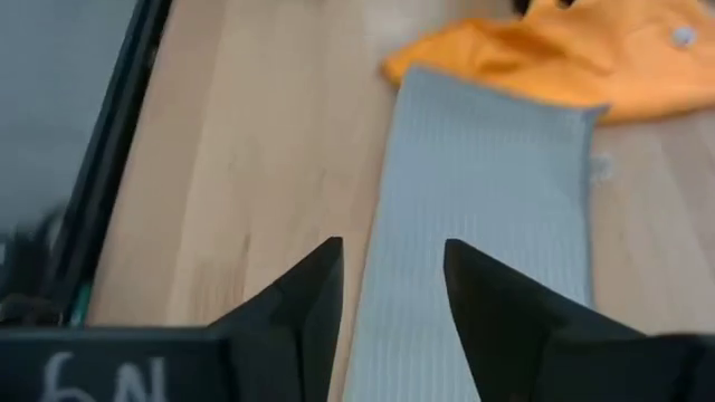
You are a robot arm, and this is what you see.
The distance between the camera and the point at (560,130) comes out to three hundred forty-seven millimetres.
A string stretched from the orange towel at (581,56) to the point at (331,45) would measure two hundred forty-five millimetres.
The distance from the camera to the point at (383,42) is three hundred fifty-nine millimetres.
